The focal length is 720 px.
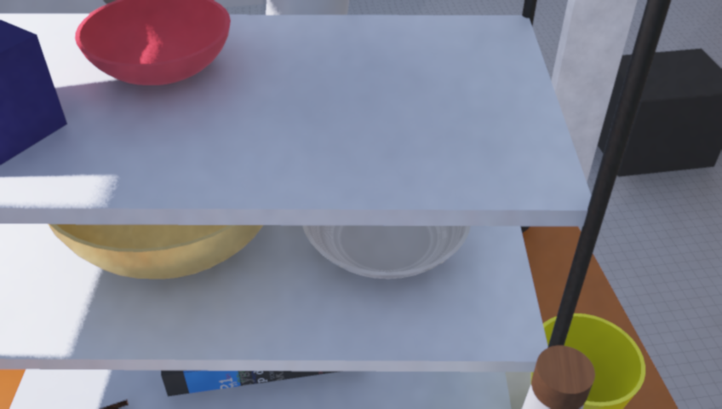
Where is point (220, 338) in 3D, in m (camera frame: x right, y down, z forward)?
(-0.096, 0.092, 0.491)

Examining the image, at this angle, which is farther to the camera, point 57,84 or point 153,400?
point 153,400

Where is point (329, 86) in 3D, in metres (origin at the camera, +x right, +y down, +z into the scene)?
(-0.021, -0.078, 0.475)

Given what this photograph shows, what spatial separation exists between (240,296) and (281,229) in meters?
0.074

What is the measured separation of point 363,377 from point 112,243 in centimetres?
24.1

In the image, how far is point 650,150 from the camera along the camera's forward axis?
2.249 m

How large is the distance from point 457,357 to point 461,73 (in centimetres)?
19.1

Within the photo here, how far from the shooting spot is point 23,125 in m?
0.417

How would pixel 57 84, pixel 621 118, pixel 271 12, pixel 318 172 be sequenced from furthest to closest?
pixel 271 12 → pixel 57 84 → pixel 318 172 → pixel 621 118

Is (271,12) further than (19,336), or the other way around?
(271,12)

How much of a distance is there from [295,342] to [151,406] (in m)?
0.193

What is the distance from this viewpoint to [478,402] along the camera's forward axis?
61.0 centimetres

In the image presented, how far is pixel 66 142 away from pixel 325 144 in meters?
0.155

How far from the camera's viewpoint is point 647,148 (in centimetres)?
224.2

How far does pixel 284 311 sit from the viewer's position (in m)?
0.509

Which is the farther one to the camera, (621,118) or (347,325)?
(347,325)

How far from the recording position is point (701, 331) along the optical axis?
185.2 cm

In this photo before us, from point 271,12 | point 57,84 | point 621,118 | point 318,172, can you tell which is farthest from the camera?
point 271,12

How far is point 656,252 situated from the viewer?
2.060 meters

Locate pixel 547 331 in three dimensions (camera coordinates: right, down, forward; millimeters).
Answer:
(153, 104, 586)

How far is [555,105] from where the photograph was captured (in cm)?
45.9

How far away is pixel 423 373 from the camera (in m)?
0.632

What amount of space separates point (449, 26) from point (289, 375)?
321 millimetres
